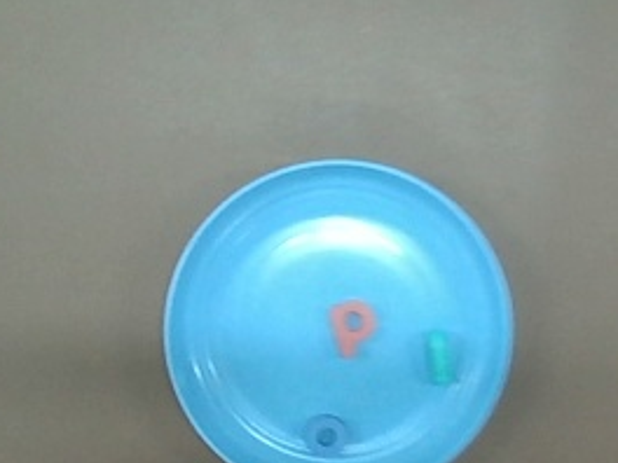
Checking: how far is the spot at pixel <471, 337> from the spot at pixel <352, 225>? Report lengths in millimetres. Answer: Straight line: 97 millimeters.
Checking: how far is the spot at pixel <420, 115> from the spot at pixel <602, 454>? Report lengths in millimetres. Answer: Straight line: 235 millimeters.
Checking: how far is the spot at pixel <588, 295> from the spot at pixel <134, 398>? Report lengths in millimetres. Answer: Straight line: 280 millimeters.
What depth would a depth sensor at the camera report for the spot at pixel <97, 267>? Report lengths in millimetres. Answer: Approximately 541 millimeters.
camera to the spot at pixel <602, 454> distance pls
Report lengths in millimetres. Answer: 541 millimeters, roughly.
